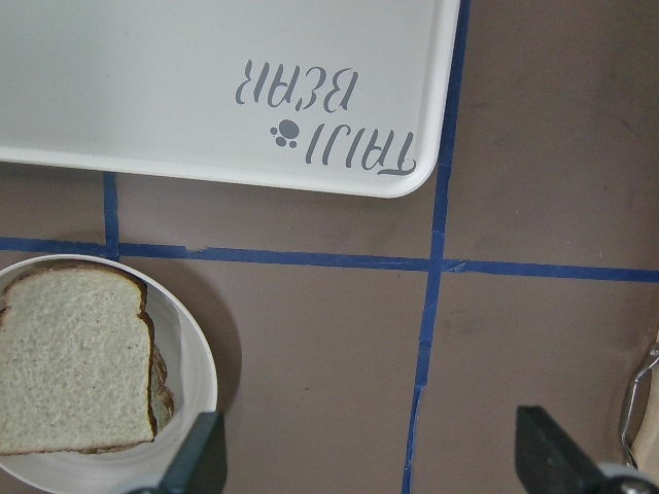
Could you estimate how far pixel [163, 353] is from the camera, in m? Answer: Maybe 0.374 m.
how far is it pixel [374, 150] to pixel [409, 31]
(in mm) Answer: Just about 84 mm.
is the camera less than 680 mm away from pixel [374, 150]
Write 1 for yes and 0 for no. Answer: 1
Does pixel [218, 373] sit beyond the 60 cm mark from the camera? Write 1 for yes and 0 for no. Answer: 0
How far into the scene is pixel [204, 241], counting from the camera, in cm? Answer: About 36.0 cm from the camera.
